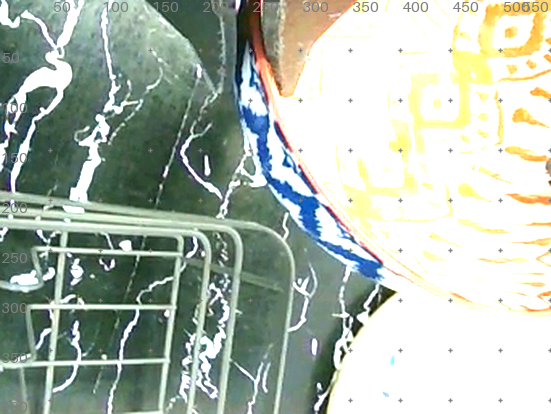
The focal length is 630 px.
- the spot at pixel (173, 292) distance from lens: 36.7 centimeters.
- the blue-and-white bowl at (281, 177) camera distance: 12.6 centimeters.
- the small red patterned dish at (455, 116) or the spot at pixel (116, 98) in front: The small red patterned dish at (455, 116).
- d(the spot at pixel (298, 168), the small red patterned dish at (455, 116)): 7.6 centimeters.
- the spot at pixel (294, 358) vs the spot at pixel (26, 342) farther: The spot at pixel (294, 358).
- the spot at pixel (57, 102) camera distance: 32.5 centimeters.
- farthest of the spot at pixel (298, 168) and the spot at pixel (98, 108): The spot at pixel (98, 108).
